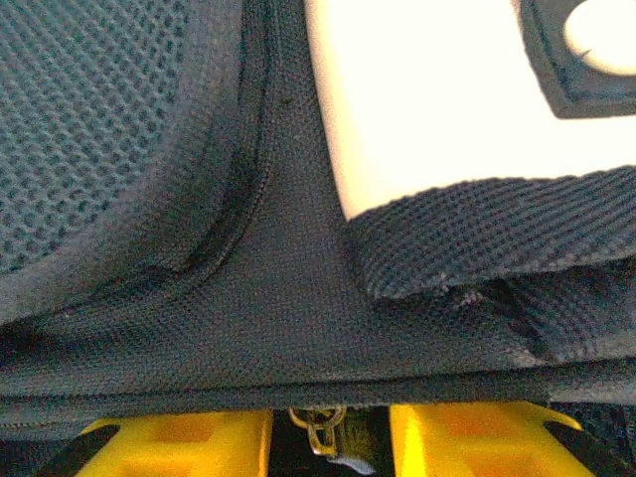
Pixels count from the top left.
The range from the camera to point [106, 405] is 6.3 centimetres.
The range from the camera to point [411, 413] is 6.7 centimetres.
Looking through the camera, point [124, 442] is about 6.0 centimetres away.
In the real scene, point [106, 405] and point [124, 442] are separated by 0.7 centimetres, point to point.
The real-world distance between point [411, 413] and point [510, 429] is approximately 1.5 centimetres.
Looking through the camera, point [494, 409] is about 6.7 centimetres away.
